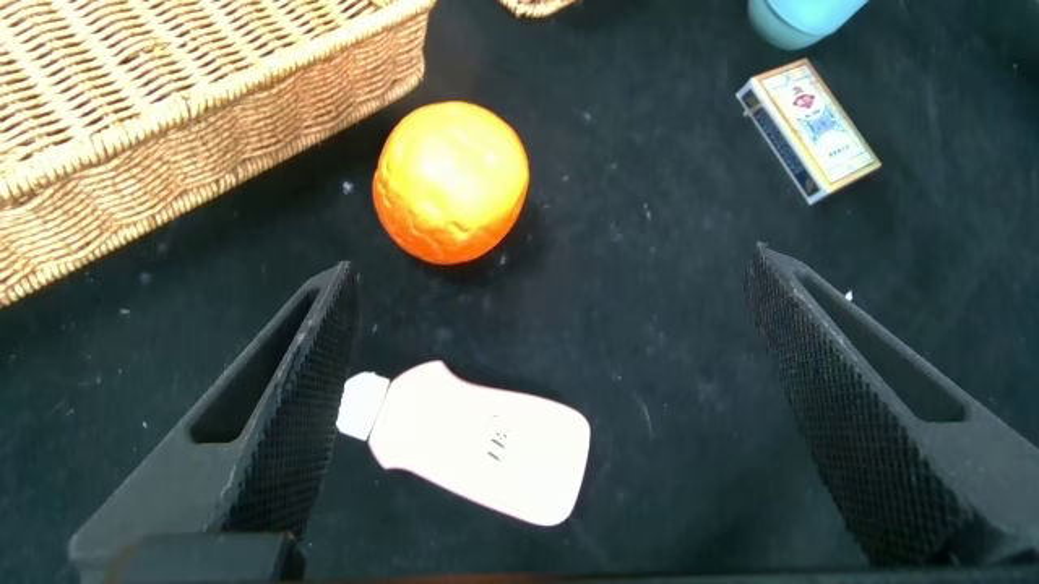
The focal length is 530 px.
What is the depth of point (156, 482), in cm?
6.7
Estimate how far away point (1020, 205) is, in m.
0.427
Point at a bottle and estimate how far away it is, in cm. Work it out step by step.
Location: (471, 442)
Edges: (444, 487), (481, 386)
Apparent size = sqrt((481 - 444)^2 + (487 - 386)^2) = 108 px
Actual size ≈ 4.5 cm
Depth = focal length * actual size / apparent size = 530 * 4.5 / 108 = 22.1 cm
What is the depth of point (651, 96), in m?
0.357
